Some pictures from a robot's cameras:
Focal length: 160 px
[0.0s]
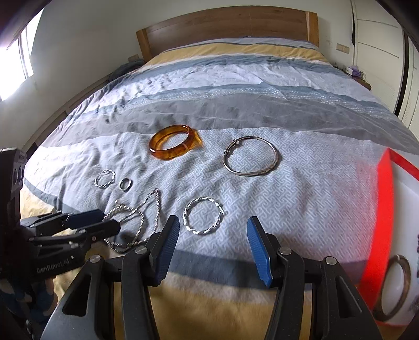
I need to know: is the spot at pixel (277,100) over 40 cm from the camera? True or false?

False.

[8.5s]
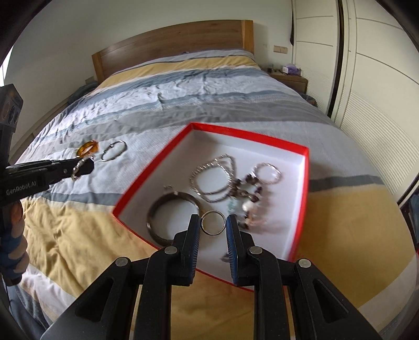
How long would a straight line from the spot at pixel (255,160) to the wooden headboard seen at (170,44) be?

About 173.8 cm.

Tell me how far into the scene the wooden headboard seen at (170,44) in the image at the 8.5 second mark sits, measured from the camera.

About 120.4 cm.

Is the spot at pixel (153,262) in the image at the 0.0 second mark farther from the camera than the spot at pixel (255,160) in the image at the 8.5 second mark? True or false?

False.

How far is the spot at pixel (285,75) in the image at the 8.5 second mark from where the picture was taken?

About 123.3 cm.

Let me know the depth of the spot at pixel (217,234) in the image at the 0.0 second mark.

About 14.0 cm.

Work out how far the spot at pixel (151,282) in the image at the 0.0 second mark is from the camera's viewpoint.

About 6.1 cm.

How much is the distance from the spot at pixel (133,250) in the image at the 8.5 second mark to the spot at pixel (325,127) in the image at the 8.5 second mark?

About 47.5 cm.

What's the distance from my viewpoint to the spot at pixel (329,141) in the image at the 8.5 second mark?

About 28.4 cm.

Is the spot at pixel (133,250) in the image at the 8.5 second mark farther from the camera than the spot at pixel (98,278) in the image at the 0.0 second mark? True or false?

True.

